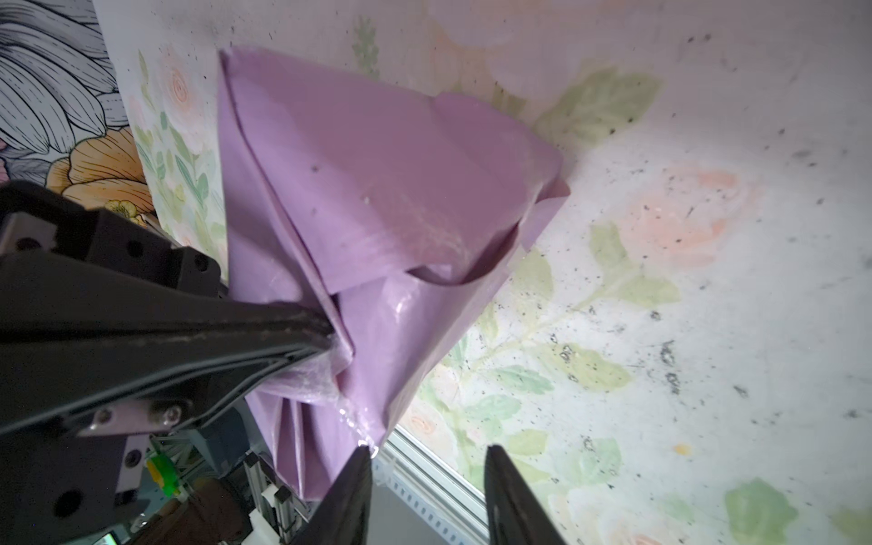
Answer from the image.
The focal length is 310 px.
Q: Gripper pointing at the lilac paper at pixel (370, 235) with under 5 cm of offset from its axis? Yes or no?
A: no
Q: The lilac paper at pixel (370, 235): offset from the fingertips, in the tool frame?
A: left: 1.3 cm; up: 6.4 cm; forward: 1.2 cm
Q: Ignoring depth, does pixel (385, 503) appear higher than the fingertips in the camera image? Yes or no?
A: no
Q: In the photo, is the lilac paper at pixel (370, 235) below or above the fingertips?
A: above
